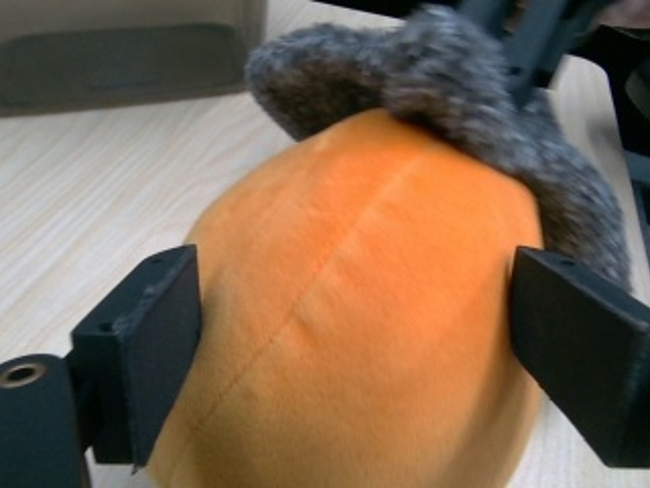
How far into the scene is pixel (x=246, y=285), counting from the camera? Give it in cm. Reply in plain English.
Pixel (x=246, y=285) is at a depth of 8.9 centimeters.
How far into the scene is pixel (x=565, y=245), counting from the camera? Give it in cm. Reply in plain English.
Pixel (x=565, y=245) is at a depth of 14.1 centimeters.
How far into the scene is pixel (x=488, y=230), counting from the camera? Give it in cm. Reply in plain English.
Pixel (x=488, y=230) is at a depth of 9.8 centimeters.
